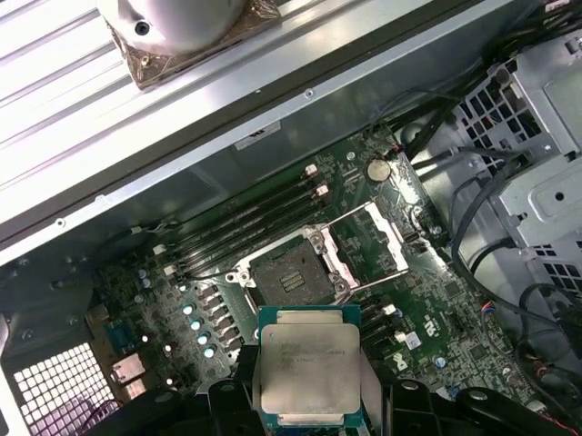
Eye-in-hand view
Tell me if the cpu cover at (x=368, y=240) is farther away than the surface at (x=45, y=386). yes
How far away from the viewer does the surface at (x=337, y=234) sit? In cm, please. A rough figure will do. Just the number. 32
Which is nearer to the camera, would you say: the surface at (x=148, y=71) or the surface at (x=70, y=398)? surface at (x=70, y=398)
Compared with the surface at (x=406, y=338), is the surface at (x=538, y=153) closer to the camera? yes
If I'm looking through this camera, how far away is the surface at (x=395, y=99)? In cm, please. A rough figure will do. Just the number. 29
